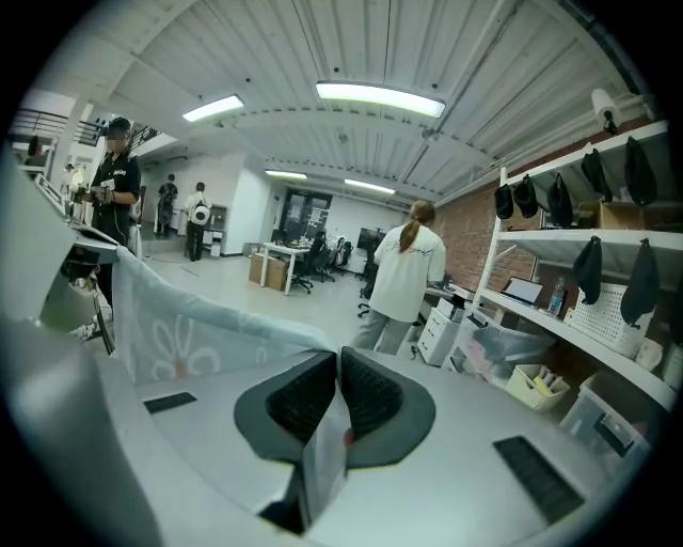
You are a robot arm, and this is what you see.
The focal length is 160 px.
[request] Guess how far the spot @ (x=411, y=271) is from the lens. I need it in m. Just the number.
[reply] 1.1
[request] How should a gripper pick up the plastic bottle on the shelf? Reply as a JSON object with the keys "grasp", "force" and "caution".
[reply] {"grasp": "close around the middle of the bottle from the front", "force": "gentle but firm", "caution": "keep it upright and avoid bumping the things beside it"}
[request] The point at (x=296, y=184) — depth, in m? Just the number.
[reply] 4.6
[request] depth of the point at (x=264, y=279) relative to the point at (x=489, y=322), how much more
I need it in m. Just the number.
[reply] 1.9
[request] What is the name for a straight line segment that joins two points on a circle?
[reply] It is called a chord.
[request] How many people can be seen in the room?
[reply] Four people can be seen in the room.
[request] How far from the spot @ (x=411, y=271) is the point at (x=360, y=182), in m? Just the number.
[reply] 3.1
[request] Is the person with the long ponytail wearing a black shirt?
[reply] No, the shirt on the person with the ponytail is white.
